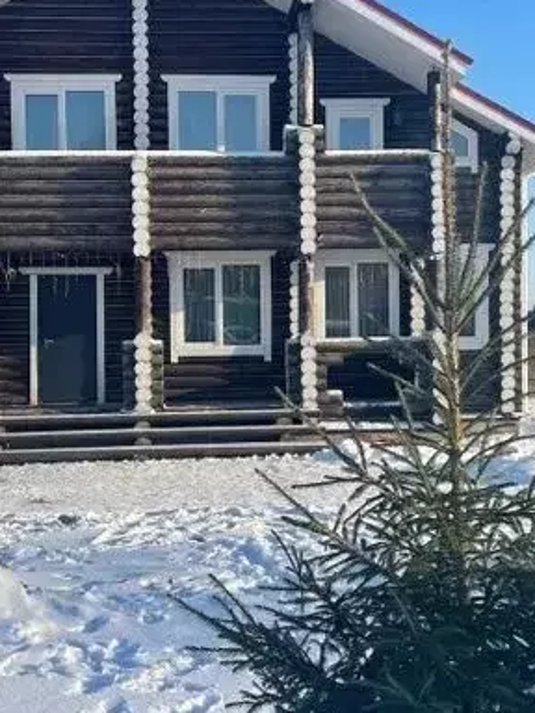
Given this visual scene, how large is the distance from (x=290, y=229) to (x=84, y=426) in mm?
4101

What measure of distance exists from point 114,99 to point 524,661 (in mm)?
13625

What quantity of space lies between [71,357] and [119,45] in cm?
496

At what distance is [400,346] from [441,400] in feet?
1.19

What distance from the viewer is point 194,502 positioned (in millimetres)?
10016

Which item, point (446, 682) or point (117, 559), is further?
point (117, 559)

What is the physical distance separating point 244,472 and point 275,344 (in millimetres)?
3642

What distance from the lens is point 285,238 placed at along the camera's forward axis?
1393 centimetres

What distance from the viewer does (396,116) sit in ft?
51.5

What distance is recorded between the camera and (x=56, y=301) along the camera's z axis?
1533cm

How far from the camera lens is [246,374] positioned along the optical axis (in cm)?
1531

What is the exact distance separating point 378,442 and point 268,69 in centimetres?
1329

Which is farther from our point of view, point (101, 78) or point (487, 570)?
point (101, 78)

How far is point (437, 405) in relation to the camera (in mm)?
2703

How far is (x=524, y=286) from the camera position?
55.9ft

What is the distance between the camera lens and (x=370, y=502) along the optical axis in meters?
2.63

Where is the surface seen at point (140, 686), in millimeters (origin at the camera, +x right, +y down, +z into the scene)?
(-635, 1643, 4788)

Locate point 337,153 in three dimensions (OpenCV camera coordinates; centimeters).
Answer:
(102, -298, 1404)

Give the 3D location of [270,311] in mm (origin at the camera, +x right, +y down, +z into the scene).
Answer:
(43, -734, 15420)

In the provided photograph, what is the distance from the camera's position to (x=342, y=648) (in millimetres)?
2602

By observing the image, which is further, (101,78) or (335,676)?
(101,78)

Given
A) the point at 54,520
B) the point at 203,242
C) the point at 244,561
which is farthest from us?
the point at 203,242

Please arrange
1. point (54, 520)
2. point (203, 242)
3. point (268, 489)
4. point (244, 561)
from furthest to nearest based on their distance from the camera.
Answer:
point (203, 242) > point (268, 489) > point (54, 520) > point (244, 561)
